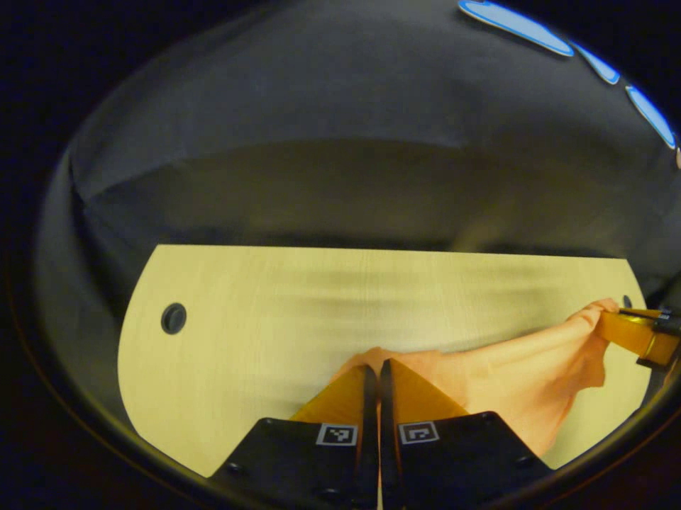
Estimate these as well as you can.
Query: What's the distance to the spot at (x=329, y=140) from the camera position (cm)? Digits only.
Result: 21
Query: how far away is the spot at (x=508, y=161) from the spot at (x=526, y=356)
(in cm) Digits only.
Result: 27
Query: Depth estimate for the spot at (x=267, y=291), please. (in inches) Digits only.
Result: 13
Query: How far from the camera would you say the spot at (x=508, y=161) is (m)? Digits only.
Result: 0.19
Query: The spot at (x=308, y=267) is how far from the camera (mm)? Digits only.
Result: 363
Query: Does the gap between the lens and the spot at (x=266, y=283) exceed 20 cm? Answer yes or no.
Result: yes
